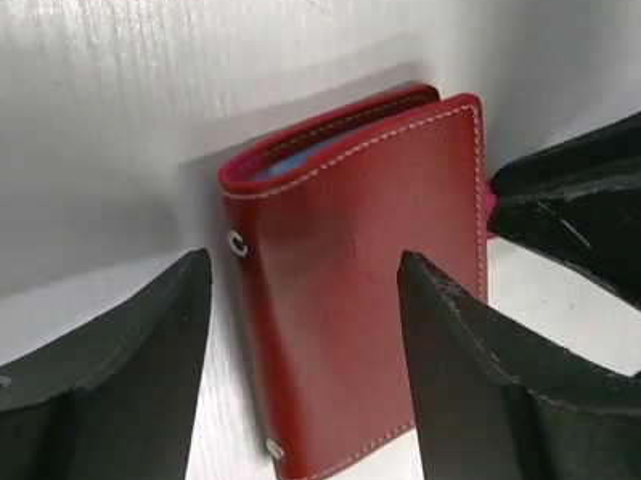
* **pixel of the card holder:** (x=355, y=280)
